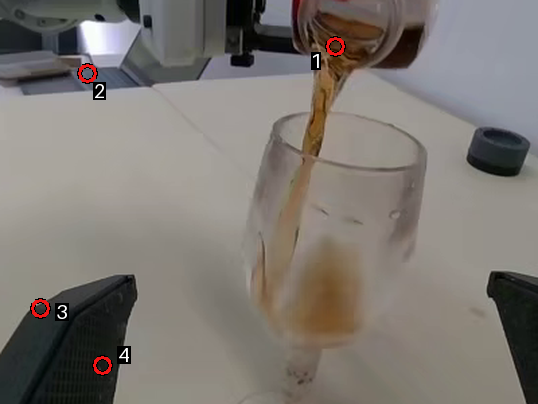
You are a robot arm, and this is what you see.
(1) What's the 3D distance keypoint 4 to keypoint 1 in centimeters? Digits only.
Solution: 15.6
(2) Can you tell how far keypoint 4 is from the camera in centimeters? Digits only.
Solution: 8.2
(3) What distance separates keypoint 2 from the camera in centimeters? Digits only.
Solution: 104.2
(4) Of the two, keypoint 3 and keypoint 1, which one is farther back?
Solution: keypoint 1
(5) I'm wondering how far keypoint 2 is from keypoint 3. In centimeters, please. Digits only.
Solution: 105.0
